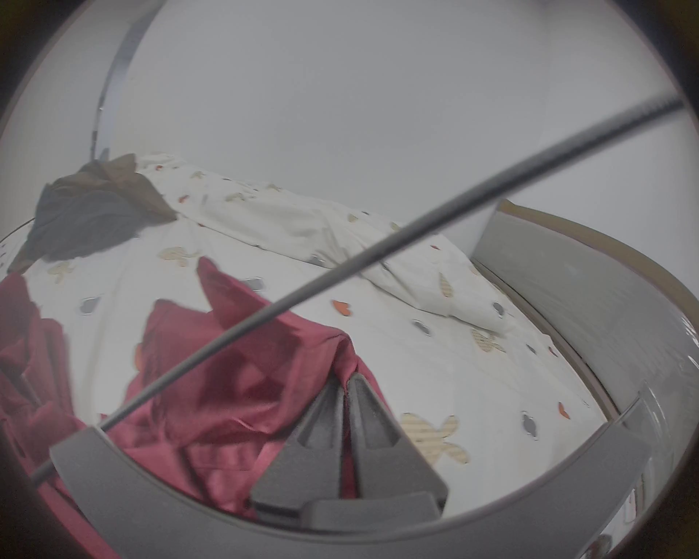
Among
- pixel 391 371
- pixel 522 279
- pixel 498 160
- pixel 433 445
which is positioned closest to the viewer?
pixel 433 445

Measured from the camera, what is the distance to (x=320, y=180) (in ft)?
2.689

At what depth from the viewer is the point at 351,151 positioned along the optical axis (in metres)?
0.760

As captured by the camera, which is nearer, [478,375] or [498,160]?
[478,375]

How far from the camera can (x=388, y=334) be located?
0.867 ft

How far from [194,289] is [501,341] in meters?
0.575

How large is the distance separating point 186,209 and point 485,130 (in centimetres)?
133.8

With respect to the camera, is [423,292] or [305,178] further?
[305,178]

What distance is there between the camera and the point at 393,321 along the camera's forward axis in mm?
294

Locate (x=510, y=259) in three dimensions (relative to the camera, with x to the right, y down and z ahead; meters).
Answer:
(0.764, -0.095, 0.726)

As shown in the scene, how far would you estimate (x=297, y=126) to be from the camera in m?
0.707

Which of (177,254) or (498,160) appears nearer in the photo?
(177,254)

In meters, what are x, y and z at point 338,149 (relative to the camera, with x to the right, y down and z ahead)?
(-0.051, -0.593, 0.756)

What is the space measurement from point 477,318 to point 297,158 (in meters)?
0.929

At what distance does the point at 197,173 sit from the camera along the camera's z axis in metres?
0.623

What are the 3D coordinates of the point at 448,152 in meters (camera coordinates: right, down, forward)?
(0.483, -0.616, 0.745)

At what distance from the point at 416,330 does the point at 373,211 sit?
72.1 centimetres

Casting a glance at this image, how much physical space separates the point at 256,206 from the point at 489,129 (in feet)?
3.764

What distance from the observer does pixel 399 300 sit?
0.357 metres

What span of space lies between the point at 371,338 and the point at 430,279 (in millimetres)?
182

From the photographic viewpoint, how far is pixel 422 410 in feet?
0.555

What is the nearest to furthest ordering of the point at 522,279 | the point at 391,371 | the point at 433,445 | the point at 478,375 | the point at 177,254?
the point at 433,445 < the point at 391,371 < the point at 478,375 < the point at 177,254 < the point at 522,279

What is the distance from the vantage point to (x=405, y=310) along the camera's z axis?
33.2 cm
